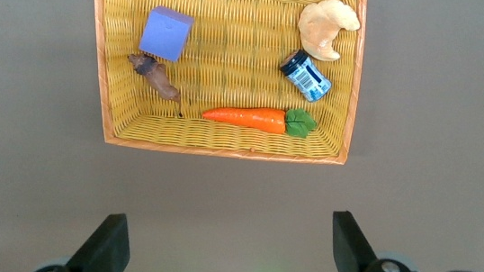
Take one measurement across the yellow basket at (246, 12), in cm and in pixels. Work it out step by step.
True span ≈ 39.3 cm
Opposite edges: (97, 51), (360, 74)
Apparent span = √((360 − 97)² + (74 − 51)²) = 264 px
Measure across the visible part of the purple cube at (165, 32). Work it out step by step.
True span ≈ 6.0 cm
Opposite edges: (146, 26), (186, 40)
Apparent span = √((186 − 146)² + (40 − 26)²) = 42 px
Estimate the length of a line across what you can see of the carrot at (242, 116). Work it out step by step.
True span ≈ 18.9 cm
Opposite edges: (203, 113), (316, 124)
Apparent span = √((316 − 203)² + (124 − 113)²) = 114 px
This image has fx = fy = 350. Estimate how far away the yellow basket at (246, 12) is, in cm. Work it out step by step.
Depth = focal length × true span ÷ apparent span = 350 × 39.3 ÷ 264 = 52.1 cm
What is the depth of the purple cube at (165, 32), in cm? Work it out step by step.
Depth = focal length × true span ÷ apparent span = 350 × 6.0 ÷ 42 = 50.0 cm
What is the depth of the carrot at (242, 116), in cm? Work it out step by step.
Depth = focal length × true span ÷ apparent span = 350 × 18.9 ÷ 114 = 58.0 cm
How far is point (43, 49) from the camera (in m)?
0.586
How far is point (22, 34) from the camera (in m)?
0.581
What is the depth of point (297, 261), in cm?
67.6
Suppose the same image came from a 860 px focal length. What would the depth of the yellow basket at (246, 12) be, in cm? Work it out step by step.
Depth = focal length × true span ÷ apparent span = 860 × 39.3 ÷ 264 = 128.0 cm
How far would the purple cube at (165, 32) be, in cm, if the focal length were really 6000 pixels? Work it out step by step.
Depth = focal length × true span ÷ apparent span = 6000 × 6.0 ÷ 42 = 857.1 cm
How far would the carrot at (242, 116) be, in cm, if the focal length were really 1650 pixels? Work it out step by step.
Depth = focal length × true span ÷ apparent span = 1650 × 18.9 ÷ 114 = 273.6 cm
